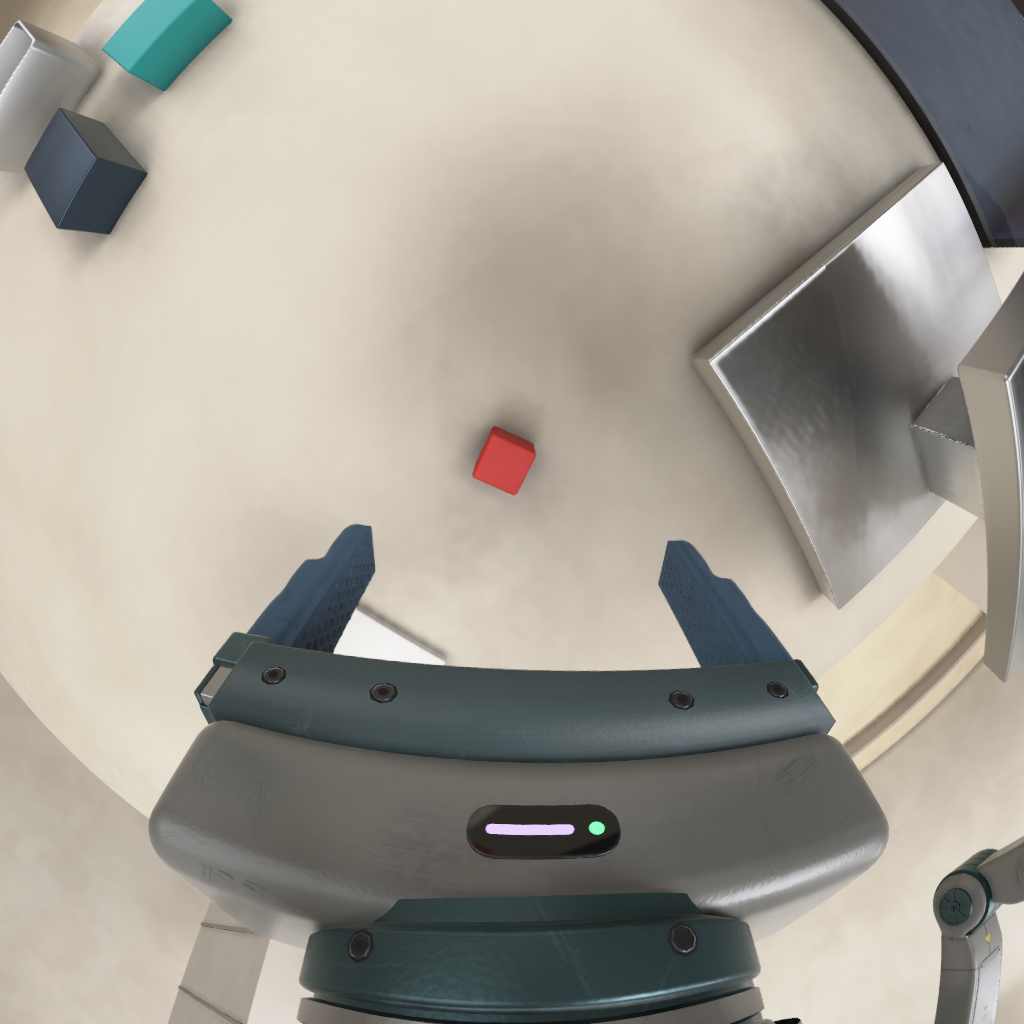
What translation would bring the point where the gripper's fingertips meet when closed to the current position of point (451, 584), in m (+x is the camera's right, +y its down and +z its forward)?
(-0.045, 0.034, 0.141)

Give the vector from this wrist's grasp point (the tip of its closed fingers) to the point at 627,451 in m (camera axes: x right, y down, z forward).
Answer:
(0.070, -0.055, 0.106)

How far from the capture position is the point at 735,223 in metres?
0.21

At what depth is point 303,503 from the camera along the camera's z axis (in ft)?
0.92

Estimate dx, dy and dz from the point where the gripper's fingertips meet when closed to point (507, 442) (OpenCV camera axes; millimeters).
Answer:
(-5, -55, 76)

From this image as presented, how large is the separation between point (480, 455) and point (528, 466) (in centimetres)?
2.8

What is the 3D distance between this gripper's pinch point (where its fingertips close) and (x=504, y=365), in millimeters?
135

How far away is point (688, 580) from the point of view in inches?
5.36

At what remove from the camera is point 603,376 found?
25.2 centimetres

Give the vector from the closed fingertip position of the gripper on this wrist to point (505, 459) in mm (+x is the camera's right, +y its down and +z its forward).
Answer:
(-7, -46, 79)

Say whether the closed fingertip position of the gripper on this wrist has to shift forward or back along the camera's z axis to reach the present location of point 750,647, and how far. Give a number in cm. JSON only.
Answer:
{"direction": "back", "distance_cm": 6.3}

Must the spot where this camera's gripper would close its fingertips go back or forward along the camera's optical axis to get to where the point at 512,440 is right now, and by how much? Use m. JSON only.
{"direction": "forward", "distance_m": 0.081}

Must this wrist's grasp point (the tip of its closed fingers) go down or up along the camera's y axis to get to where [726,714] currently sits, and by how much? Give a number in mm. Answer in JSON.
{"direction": "down", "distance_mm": 18}

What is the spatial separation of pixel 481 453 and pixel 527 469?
0.089 feet

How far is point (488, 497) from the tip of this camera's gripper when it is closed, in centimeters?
12.1

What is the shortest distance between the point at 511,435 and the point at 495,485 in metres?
0.03

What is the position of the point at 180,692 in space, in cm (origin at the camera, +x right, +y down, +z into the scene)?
(-36.7, 20.0, 36.2)

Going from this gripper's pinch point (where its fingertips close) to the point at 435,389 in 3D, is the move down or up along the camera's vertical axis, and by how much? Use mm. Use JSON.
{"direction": "up", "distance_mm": 90}

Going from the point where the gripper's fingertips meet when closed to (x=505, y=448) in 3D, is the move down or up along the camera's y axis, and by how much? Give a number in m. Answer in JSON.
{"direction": "up", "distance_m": 0.052}

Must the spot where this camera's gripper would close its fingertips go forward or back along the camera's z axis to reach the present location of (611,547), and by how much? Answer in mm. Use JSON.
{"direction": "forward", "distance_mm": 130}
